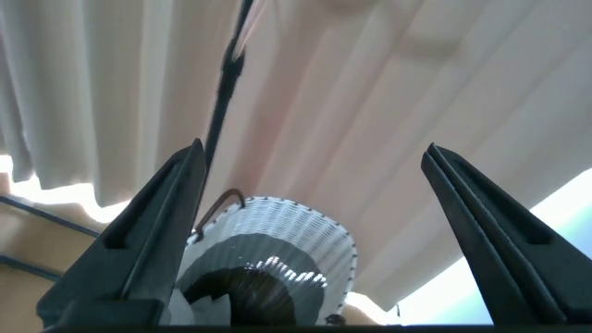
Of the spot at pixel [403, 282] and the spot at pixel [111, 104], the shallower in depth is the spot at pixel [111, 104].
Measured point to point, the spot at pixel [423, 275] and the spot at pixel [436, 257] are 10.5 cm apart.
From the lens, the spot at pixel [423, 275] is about 100.5 cm away.
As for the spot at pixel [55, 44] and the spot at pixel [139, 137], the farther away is the spot at pixel [139, 137].
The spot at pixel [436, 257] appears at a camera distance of 93.6 cm.
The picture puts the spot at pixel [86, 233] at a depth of 93.2 cm.
